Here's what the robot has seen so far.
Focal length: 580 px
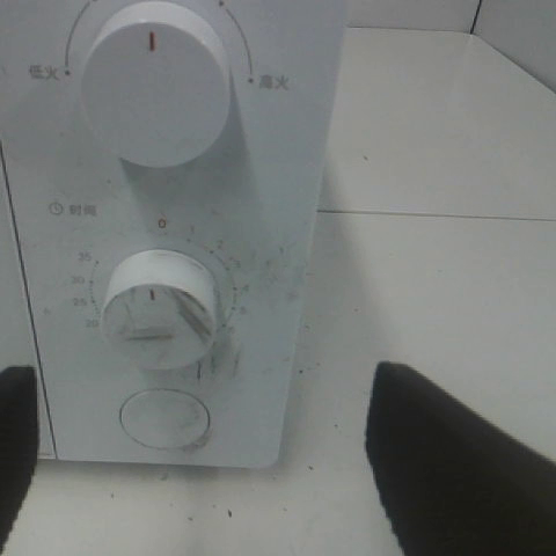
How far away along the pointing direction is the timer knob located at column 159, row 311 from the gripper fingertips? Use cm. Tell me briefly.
6 cm more.
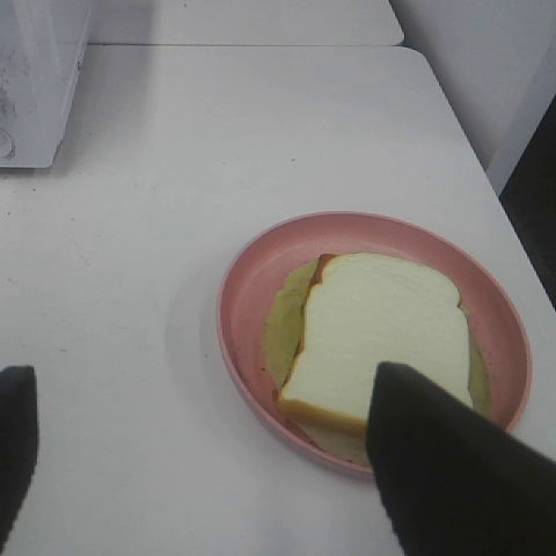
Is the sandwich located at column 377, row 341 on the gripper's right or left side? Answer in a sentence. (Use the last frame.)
Pretty sure it's right.
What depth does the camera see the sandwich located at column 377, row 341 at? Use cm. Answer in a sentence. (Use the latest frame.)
The camera is 36 cm from the sandwich located at column 377, row 341.
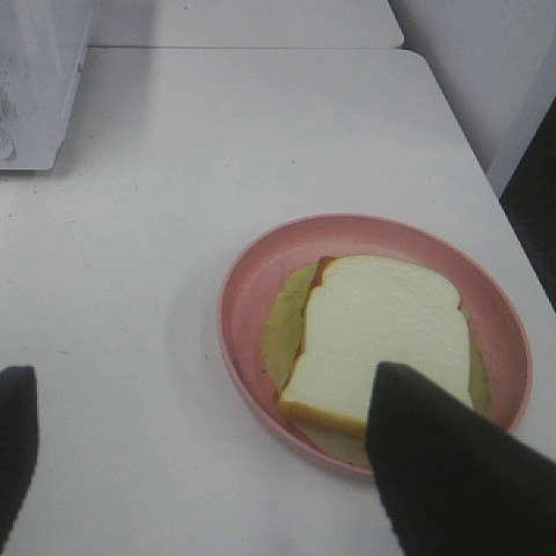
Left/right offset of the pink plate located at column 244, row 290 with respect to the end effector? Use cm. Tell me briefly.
Close to 4 cm right.
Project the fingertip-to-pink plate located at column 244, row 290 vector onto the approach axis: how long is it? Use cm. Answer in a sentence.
That'd be 29 cm.
